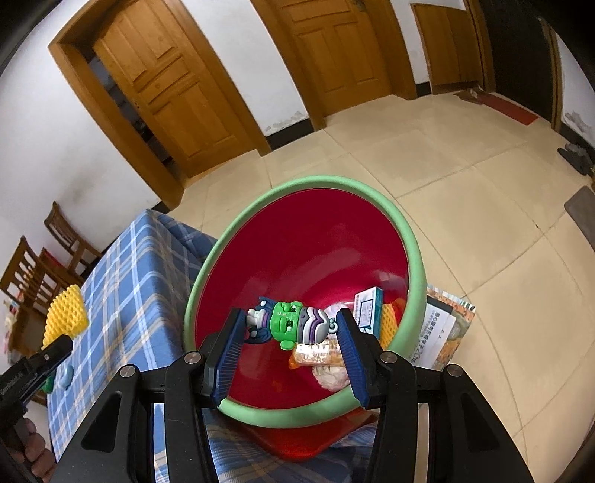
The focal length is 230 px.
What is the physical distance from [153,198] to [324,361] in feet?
6.28

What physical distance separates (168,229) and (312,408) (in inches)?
17.96

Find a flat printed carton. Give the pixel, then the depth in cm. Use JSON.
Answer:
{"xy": [446, 327], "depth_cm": 31.0}

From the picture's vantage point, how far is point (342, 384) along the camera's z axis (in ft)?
0.95

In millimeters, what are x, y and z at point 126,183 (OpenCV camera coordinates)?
(-1352, -577, 1459)

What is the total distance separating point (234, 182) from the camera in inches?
60.59

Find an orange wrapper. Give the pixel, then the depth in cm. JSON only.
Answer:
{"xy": [315, 355], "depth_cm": 31.2}

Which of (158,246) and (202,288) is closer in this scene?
(202,288)

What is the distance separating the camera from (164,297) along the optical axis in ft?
0.73

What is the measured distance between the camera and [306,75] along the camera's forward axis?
1.27 meters

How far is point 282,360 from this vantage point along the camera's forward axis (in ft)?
1.08

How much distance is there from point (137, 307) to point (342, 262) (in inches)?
11.30

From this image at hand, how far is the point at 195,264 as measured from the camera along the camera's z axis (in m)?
0.45

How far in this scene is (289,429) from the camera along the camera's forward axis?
18.0cm

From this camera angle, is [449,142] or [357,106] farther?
[357,106]

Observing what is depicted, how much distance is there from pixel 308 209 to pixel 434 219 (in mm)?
718

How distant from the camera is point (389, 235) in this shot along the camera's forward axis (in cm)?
20.3

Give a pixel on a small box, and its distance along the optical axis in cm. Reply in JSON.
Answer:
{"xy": [367, 304], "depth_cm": 35.1}

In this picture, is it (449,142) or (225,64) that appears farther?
(225,64)

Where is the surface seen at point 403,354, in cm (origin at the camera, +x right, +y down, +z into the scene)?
(7.0, 6.3, 12.3)

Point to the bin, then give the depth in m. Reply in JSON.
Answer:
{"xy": [298, 245], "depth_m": 0.319}
